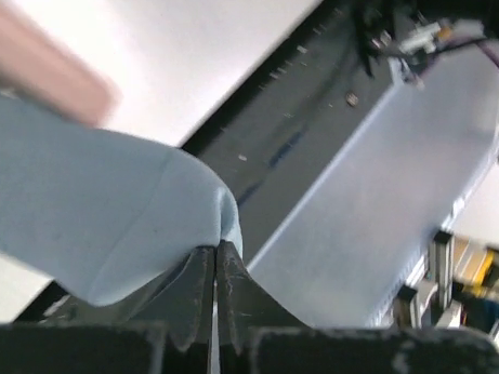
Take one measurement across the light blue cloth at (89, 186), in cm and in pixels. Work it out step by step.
Real size ≈ 5.8 cm
Endpoints: (59, 281), (107, 131)
Apparent size = √((107 − 59)² + (281 − 131)²) = 157 px
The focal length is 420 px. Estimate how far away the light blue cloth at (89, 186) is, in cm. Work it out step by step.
Distance from the camera = focal length × real size / apparent size = 420 × 5.8 / 157 = 15.5 cm
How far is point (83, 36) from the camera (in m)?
0.197
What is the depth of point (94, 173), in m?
0.152
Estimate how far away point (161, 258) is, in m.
0.143
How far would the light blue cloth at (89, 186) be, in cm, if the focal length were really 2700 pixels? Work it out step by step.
Distance from the camera = focal length × real size / apparent size = 2700 × 5.8 / 157 = 99.7 cm
